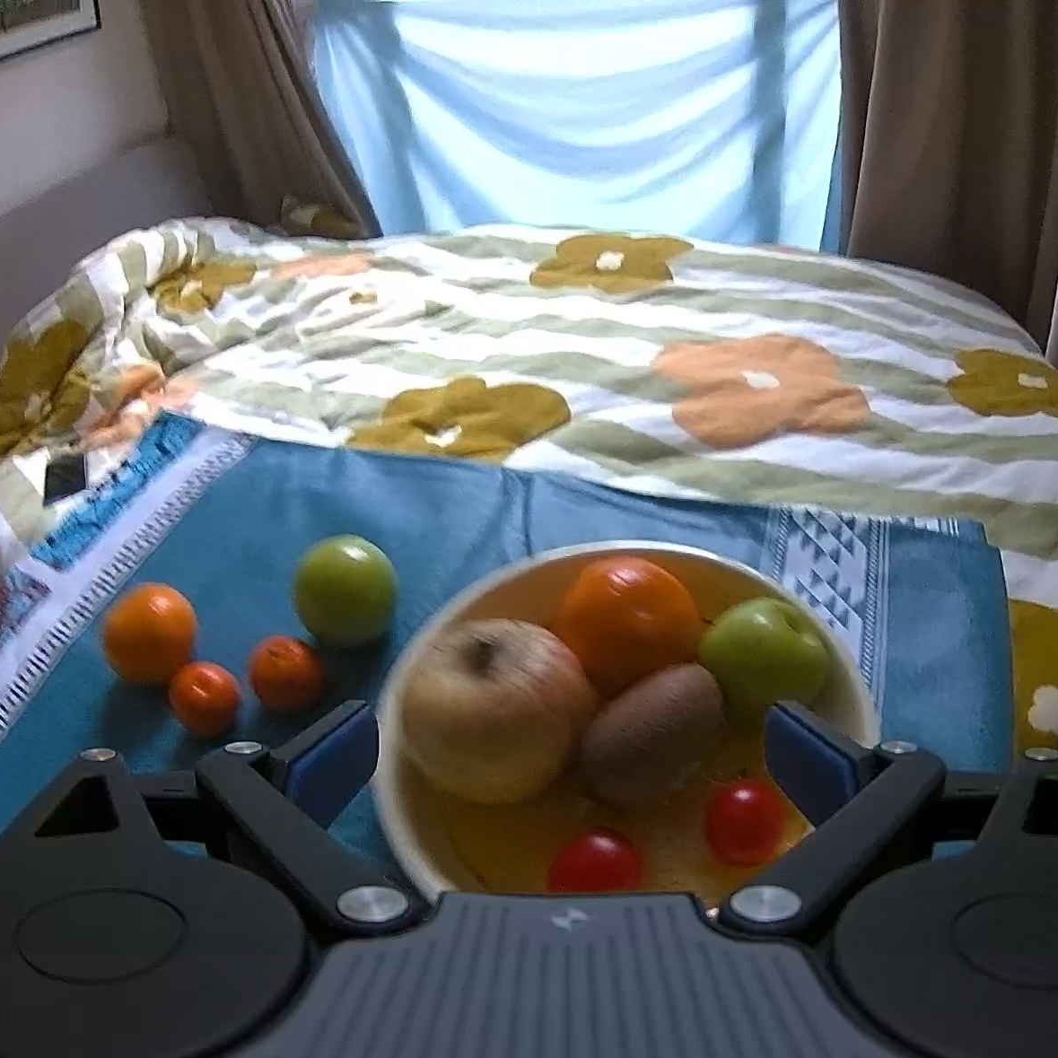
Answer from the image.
As the image shows it, is the green apple near (765, 656) left or right of the yellow apple near (495, 710)? right
Tell me the move, in the camera's own directions (left/right, up/down, forward/back), that brings the kiwi near (652, 732) to where the yellow apple near (495, 710) is. 2.2 in left, 0.4 in up, 0.4 in back
